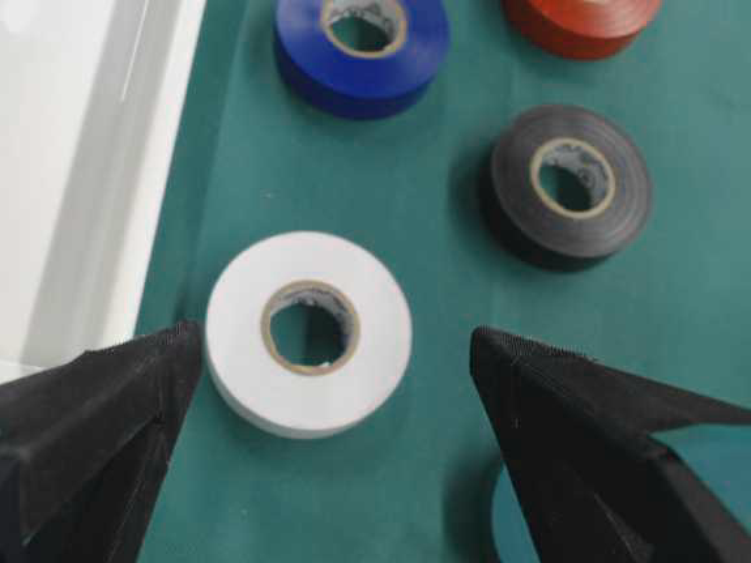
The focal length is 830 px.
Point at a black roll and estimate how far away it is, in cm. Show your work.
Location: (551, 235)
Edges: (492, 177), (651, 198)
Span in the image = √((651 - 492)² + (198 - 177)²) = 160 px
True span ≈ 6.8 cm
Depth = focal length · true span / span in the image = 830 · 6.8 / 160 = 35.3 cm
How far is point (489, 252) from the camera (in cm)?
34.2
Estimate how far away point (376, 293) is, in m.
0.309
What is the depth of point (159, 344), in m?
0.145
